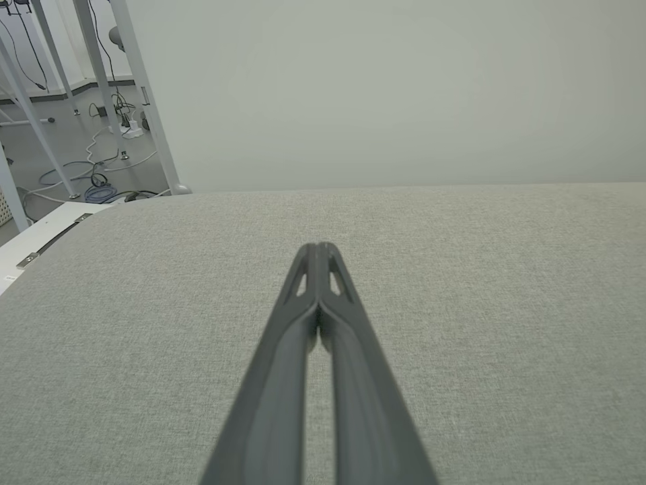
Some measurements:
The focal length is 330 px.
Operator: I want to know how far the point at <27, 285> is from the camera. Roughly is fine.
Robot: The depth is 34 cm.
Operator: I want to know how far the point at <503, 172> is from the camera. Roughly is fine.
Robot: The depth is 68 cm.
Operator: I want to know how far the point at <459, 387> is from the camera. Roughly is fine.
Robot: The depth is 23 cm.
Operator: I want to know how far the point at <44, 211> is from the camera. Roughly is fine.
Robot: The depth is 115 cm.
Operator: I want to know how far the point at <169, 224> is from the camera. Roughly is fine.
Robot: The depth is 40 cm.
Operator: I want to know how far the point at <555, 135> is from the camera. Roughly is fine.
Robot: The depth is 63 cm.
